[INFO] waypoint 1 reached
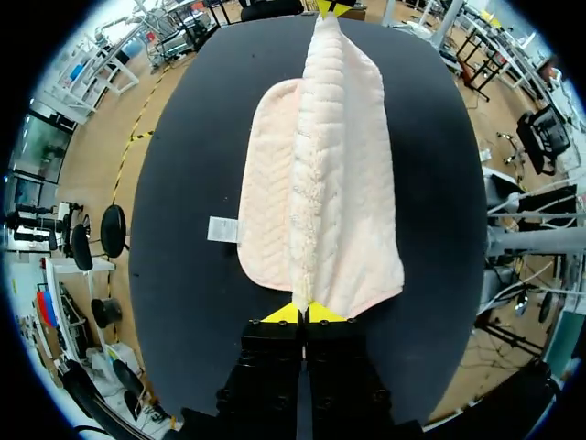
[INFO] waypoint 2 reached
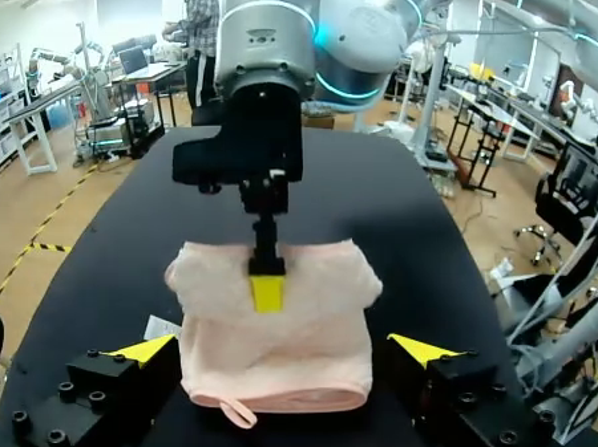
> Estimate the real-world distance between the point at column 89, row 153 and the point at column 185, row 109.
That's roughly 124.6 cm.
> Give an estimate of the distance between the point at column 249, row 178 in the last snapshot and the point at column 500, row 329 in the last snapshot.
It comes to 38.5 cm.
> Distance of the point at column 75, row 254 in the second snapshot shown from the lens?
That's 34.1 cm.
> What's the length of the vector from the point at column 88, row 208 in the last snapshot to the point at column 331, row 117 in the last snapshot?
I get 192.2 cm.
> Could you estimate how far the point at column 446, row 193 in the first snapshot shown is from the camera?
It's about 24.1 cm away.
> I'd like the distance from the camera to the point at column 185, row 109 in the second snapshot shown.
Estimated at 285.0 cm.
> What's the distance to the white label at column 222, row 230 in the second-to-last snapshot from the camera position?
Estimated at 24.5 cm.
